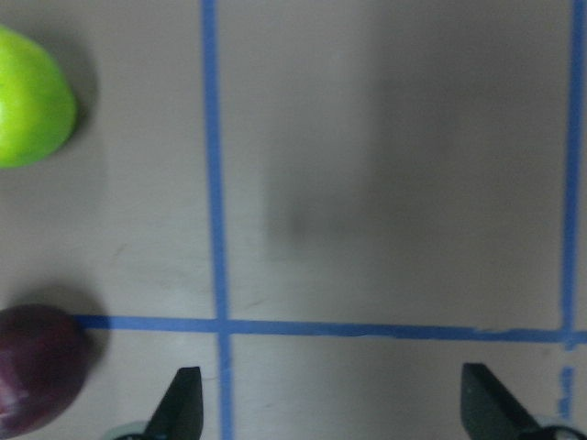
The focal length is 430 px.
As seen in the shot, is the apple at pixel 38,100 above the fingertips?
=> Yes.
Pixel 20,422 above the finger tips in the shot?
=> No.
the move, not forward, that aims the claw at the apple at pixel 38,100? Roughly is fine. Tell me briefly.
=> 0.16m left and 0.12m up.
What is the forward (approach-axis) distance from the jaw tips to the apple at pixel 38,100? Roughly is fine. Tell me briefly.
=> About 0.10m along the axis.
